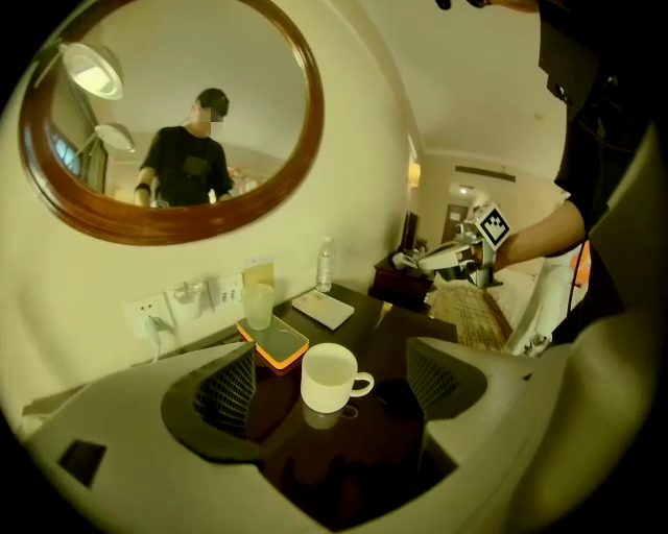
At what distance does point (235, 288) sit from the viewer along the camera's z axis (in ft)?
1.238

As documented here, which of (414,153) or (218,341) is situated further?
(414,153)

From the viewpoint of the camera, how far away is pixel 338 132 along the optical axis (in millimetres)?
555

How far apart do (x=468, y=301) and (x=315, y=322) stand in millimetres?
2945

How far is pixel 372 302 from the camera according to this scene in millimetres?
575

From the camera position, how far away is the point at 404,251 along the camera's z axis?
1.391 meters

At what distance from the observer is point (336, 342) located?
38.0 centimetres

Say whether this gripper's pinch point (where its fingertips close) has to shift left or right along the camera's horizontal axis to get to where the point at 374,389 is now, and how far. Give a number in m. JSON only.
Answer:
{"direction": "right", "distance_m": 0.080}

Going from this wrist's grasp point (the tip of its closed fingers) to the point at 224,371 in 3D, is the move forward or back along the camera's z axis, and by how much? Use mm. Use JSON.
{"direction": "back", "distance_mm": 43}

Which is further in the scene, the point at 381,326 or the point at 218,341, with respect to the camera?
the point at 381,326

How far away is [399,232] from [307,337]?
6.316 ft

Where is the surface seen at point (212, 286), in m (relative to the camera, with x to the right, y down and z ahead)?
(-0.281, 0.052, 0.326)

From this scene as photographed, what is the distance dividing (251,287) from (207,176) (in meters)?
0.283

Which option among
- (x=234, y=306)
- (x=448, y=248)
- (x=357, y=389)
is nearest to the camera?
(x=357, y=389)

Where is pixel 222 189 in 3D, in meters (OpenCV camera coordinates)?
(-0.235, -0.166, 0.290)

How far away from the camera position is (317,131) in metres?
0.445

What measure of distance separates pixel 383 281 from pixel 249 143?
1.273 meters

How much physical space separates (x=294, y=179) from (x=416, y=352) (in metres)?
0.486

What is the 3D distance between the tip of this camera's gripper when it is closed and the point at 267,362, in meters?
0.276

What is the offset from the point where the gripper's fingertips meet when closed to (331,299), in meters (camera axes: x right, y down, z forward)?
(-0.004, 0.069, 0.430)

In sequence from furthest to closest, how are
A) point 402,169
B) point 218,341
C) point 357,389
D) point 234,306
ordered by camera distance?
point 402,169, point 234,306, point 218,341, point 357,389

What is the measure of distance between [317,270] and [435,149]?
4.257m

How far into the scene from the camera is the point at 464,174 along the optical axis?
8.724ft

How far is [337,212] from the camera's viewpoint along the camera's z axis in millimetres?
692

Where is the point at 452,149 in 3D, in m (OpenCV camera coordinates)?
(2.736, -2.580, 2.538)

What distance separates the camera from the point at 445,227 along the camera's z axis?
3301 millimetres

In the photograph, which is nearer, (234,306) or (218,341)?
(218,341)
